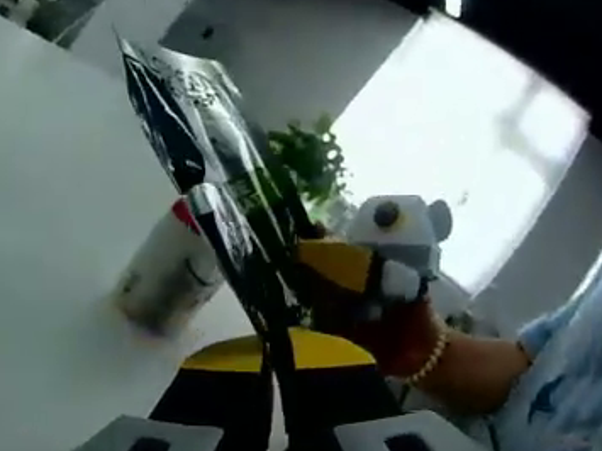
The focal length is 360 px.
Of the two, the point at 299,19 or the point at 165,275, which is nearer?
the point at 165,275

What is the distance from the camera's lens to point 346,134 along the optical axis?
2.771m

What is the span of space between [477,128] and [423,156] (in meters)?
0.507

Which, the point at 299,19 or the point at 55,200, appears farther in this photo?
the point at 299,19

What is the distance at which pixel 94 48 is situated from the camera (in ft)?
7.480

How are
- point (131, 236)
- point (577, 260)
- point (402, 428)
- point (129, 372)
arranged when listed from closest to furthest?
point (402, 428)
point (129, 372)
point (131, 236)
point (577, 260)

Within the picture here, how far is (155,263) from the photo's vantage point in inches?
11.83

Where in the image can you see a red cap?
[182,214]

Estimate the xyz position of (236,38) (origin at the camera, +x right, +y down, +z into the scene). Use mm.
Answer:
(-611, -1789, 3079)

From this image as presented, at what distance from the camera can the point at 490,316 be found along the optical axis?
7.760 ft

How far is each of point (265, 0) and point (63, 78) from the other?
9.939 ft

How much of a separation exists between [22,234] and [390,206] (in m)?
0.336

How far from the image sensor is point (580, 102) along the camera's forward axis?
220.9cm

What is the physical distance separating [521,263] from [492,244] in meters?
0.285

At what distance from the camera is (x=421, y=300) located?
265 mm

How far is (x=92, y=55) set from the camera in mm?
2307

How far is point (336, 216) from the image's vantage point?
1.272 metres

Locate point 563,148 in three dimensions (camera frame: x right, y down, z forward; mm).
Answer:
(2105, -506, 2251)
